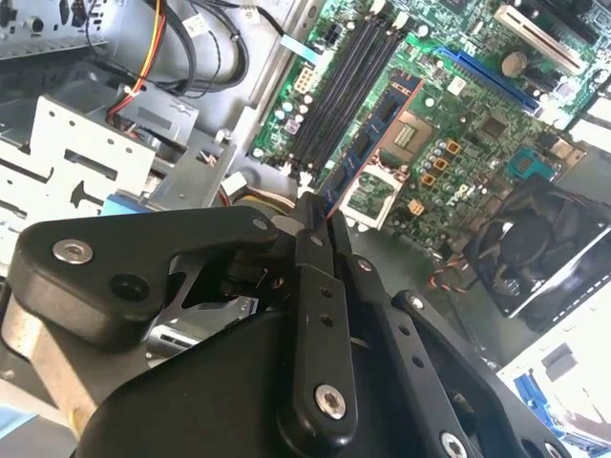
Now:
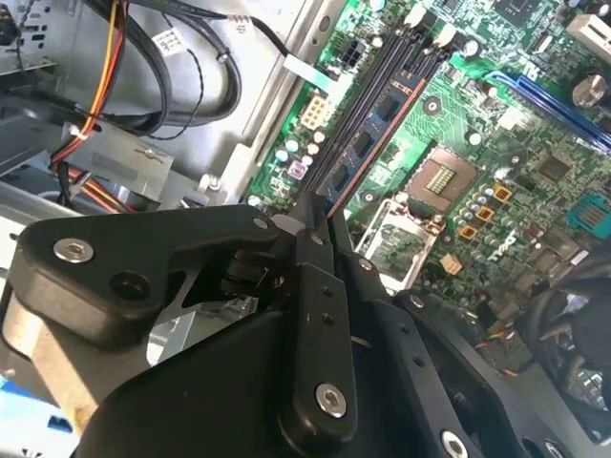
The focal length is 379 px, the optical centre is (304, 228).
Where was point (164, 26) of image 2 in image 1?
[191, 12]
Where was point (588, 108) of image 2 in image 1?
[516, 78]
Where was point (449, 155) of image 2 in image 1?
[410, 115]
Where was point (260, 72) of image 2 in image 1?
[263, 49]
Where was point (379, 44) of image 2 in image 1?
[352, 27]
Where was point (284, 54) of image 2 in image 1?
[281, 35]
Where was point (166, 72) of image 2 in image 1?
[193, 48]
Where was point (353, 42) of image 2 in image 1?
[333, 25]
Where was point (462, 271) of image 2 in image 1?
[426, 214]
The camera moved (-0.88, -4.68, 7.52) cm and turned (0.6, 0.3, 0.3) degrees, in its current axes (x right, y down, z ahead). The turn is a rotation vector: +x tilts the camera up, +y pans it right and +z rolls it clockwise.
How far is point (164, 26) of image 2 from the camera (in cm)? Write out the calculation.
Match in image 1: (191, 12)
Lens distortion: small
Without the rotation = (191, 12) rotated by (-0.6, -0.3, -0.3) degrees = (188, 17)
Disparity in x = 188 − 164 = 24 px
Pixels from centre = 188 − 304 = -116 px
Depth = (focal length × move right − pixels from centre × move ahead) ÷ disparity = (379 × (-0.88) − (-116) × 7.52) ÷ 24 = (-333.52 − (-872.32)) ÷ 24 = 538.8 ÷ 24 = 22.4 cm
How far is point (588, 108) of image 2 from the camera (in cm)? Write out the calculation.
Match in image 1: (516, 78)
Lens distortion: small
Without the rotation = (516, 78) rotated by (-0.6, -0.3, -0.3) degrees = (512, 82)
Disparity in x = 512 − 588 = -76 px
Pixels from centre = 512 − 304 = 208 px
Depth = (focal length × move right − pixels from centre × move ahead) ÷ disparity = (379 × (-0.88) − 208 × 7.52) ÷ (-76) = (-333.52 − 1564.16) ÷ (-76) = -1897.68 ÷ (-76) = 25.0 cm
